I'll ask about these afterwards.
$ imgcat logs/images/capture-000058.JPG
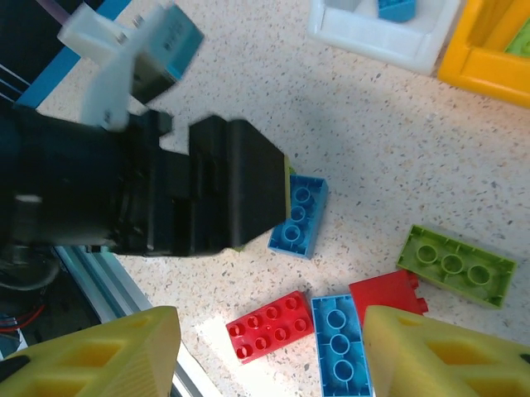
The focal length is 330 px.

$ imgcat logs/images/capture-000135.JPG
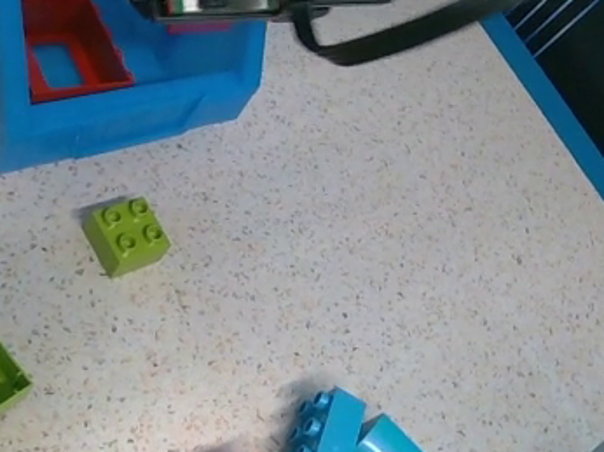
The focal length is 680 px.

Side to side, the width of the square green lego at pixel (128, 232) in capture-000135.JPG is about 0.036 m.
